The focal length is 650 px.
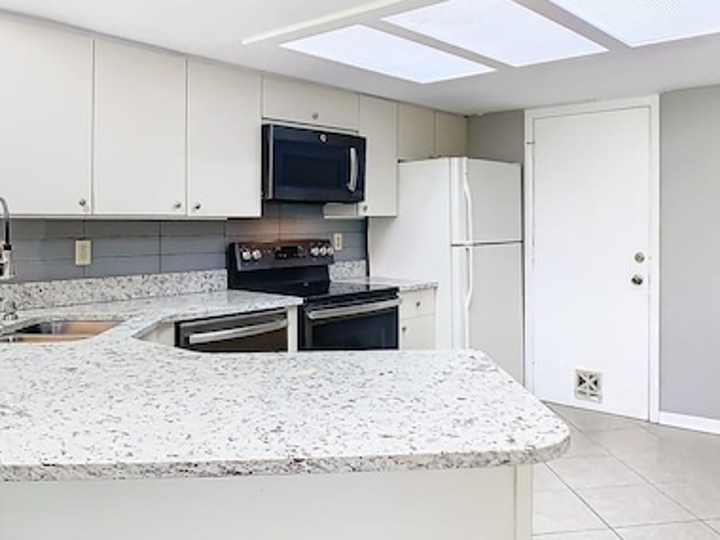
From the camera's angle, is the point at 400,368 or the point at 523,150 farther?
the point at 523,150

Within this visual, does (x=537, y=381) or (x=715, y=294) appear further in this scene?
(x=537, y=381)

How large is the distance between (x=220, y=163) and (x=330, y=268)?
4.20 feet

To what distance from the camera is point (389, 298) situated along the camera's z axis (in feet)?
13.1

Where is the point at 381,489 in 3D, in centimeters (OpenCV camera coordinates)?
(4, 41, 126)

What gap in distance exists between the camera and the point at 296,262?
13.4 ft

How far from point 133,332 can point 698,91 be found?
347cm

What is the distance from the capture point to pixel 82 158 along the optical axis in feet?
9.33

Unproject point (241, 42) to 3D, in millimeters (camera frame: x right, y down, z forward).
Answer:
(-537, -1042, 2971)

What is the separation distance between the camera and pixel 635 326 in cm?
420

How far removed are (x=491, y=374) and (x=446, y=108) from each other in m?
3.51

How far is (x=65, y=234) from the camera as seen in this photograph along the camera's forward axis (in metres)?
3.11

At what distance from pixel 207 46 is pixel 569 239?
2727 millimetres

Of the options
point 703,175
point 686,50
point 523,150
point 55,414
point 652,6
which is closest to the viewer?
point 55,414

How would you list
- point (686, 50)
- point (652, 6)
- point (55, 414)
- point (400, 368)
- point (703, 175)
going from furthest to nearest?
point (703, 175) > point (686, 50) > point (652, 6) > point (400, 368) > point (55, 414)

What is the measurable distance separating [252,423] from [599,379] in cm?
369

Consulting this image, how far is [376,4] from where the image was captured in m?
2.41

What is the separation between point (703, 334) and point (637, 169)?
3.63ft

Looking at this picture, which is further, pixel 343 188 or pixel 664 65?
pixel 343 188

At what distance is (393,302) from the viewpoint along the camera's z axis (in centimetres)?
402

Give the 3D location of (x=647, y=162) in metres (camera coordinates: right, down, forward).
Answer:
(1.85, -0.70, 4.09)

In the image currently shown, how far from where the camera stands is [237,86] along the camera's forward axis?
3.45 metres

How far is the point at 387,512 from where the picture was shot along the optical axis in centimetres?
126
